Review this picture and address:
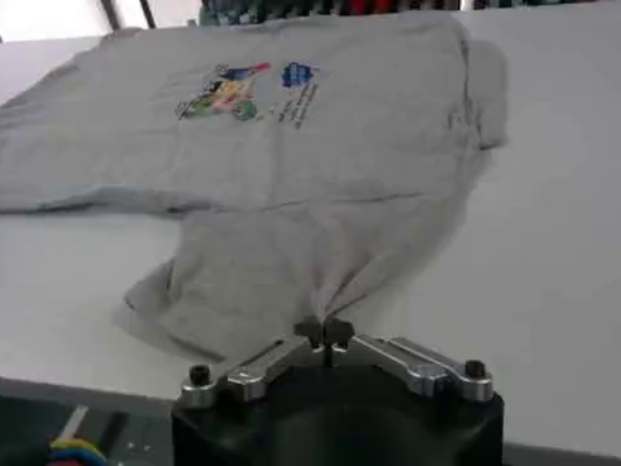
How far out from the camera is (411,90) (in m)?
0.426

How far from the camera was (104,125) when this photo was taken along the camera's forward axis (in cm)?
45.3

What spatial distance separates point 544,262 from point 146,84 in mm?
490

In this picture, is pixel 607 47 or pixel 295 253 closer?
pixel 295 253

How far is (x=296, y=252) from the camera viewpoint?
0.272 m

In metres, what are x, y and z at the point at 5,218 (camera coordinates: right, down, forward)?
(-0.255, -0.012, 0.349)

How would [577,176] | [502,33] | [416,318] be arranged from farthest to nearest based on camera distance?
[502,33]
[577,176]
[416,318]

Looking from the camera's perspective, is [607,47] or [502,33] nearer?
[607,47]

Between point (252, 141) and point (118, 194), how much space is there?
4.92 inches

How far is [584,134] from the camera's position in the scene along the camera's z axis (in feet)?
1.107

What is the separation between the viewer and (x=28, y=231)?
13.05 inches

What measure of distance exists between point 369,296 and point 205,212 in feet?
0.488

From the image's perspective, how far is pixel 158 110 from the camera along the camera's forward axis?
1.521ft

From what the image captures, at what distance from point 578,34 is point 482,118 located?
232 mm

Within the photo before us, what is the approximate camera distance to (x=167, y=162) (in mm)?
379

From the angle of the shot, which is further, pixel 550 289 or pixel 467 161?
pixel 467 161

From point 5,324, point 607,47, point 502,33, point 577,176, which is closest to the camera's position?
point 5,324

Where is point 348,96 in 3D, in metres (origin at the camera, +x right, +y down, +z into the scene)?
(0.039, -0.139, 0.431)

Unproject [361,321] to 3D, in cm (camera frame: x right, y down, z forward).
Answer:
(2.8, 4.9, 23.2)

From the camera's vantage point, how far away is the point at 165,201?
0.332 m

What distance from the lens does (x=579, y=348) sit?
0.671ft

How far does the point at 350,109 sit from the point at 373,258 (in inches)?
7.92

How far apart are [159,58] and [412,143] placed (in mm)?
417
